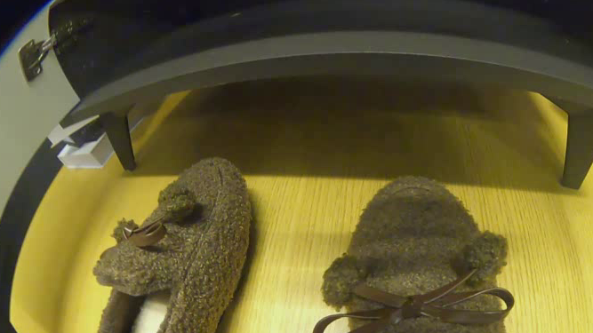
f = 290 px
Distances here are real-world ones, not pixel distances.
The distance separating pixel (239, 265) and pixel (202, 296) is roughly 3.7 cm.
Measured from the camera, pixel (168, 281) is 12.9 cm away.
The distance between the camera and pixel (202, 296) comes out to 13.6 cm.
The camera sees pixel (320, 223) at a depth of 19.9 cm.
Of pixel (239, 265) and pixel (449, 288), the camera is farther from pixel (239, 265).
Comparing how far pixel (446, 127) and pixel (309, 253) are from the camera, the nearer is pixel (309, 253).
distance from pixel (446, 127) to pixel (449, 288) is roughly 21.1 cm
